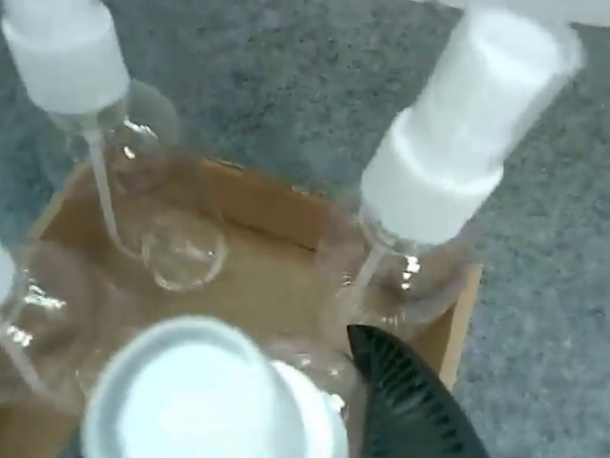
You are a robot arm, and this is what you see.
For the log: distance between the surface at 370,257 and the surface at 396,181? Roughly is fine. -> The actual distance between the surface at 370,257 and the surface at 396,181 is close to 3 cm.
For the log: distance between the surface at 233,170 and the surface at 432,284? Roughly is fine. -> The actual distance between the surface at 233,170 and the surface at 432,284 is close to 10 cm.
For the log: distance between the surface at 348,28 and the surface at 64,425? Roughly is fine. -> The actual distance between the surface at 348,28 and the surface at 64,425 is close to 23 cm.
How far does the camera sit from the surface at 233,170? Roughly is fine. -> Looking through the camera, the surface at 233,170 is about 19 cm away.
